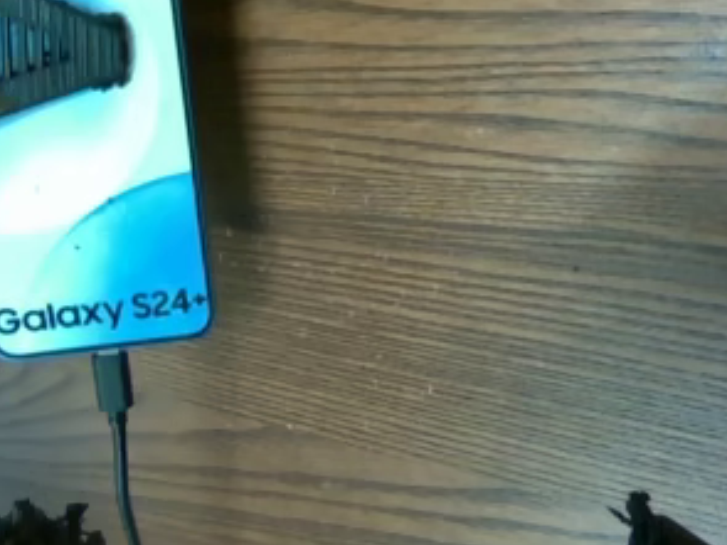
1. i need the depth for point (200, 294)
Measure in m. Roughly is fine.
around 0.27 m
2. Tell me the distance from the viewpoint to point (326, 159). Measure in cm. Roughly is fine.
around 28 cm
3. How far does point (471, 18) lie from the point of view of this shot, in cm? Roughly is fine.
around 24 cm
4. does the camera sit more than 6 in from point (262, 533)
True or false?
true
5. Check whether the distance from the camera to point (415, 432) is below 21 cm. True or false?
false
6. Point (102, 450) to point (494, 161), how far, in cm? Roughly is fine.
around 25 cm
